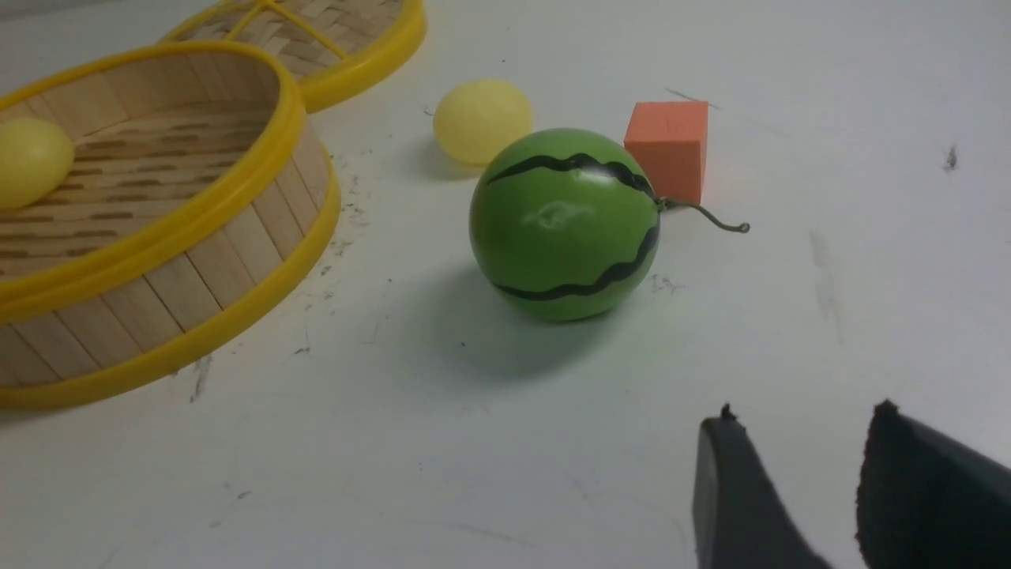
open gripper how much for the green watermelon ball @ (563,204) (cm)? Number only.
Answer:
7.2
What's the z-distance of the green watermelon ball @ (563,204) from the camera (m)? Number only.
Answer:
0.255
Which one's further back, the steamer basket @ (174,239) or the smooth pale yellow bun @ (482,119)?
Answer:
smooth pale yellow bun
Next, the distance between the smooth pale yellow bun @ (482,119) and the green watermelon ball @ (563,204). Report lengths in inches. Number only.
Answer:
5.6
